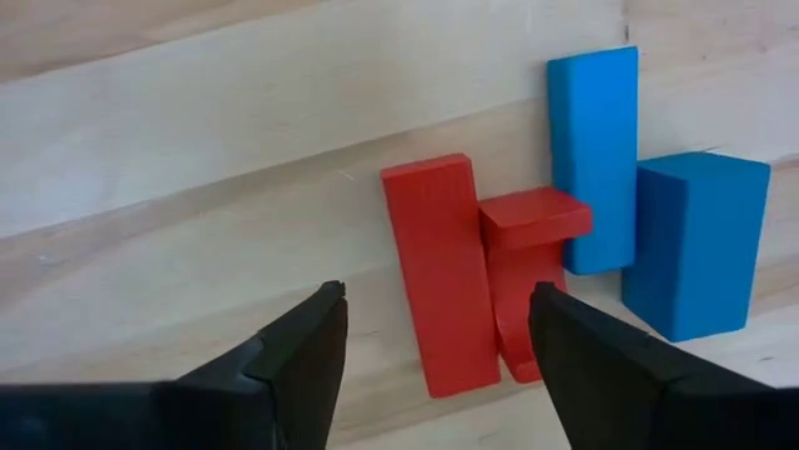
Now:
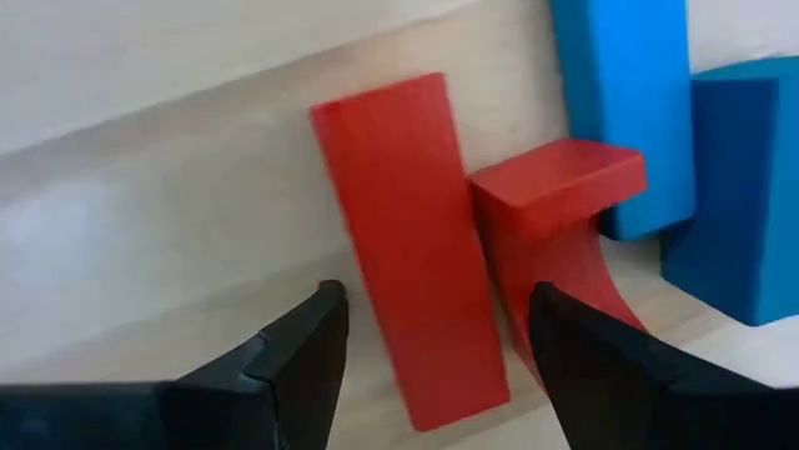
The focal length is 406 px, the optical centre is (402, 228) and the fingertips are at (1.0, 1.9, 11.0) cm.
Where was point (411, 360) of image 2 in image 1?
[434, 345]
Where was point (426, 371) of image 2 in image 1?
[444, 354]
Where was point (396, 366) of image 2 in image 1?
[420, 350]
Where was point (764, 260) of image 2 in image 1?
[679, 297]
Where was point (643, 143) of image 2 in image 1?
[599, 207]
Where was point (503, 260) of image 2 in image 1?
[493, 269]
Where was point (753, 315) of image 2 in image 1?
[672, 334]
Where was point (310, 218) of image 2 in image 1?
[372, 241]
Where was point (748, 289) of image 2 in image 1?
[670, 315]
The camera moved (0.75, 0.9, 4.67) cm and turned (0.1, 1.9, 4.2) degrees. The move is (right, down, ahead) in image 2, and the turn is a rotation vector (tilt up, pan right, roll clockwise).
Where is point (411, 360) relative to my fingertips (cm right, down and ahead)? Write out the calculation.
Same point in image 1: (434, 345)
Lens distortion: small
With the camera's turn undone = (434, 345) rotated by (-0.1, -1.9, -4.2) degrees = (429, 343)
Shift in x = 429 - 411 = 18 px
Pixels from centre = 429 - 402 = 27 px
Depth = (focal length * move right - pixels from centre * move ahead) / shift = (406 * 0.75 - 27 * 4.67) / 18 = (304.5 - 126.09) / 18 = 178.41 / 18 = 9.9 cm
Right of the camera = (x - centre x) * depth / focal length = (411 - 402) * 9.9 / 406 = 0.2 cm
Down from the camera = (y - centre y) * depth / focal length = (360 - 228) * 9.9 / 406 = 3.2 cm
Offset = (right, down, depth) - fingertips = (0.2, 3.2, 9.9) - (1.0, 1.9, 11.0) = (-0.8, 1.3, -1.1) cm
Would closing now pinch that exact spot? yes
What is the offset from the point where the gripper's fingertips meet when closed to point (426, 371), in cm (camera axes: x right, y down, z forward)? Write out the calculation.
Same point in image 1: (444, 354)
Lens distortion: small
With the camera's turn undone = (444, 354) rotated by (-0.1, -1.9, -4.2) degrees = (440, 351)
Shift in y = 351 - 371 = -20 px
Pixels from centre = 351 - 228 = 123 px
Depth = (focal length * move down - pixels from centre * move ahead) / shift = (406 * 0.9 - 123 * 4.67) / (-20) = (365.4 - 574.41) / (-20) = -209.01 / (-20) = 10.5 cm
Right of the camera = (x - centre x) * depth / focal length = (426 - 402) * 10.5 / 406 = 0.6 cm
Down from the camera = (y - centre y) * depth / focal length = (371 - 228) * 10.5 / 406 = 3.7 cm
Offset = (right, down, depth) - fingertips = (0.6, 3.7, 10.5) - (1.0, 1.9, 11.0) = (-0.4, 1.8, -0.5) cm
Would closing now pinch that exact spot? maybe
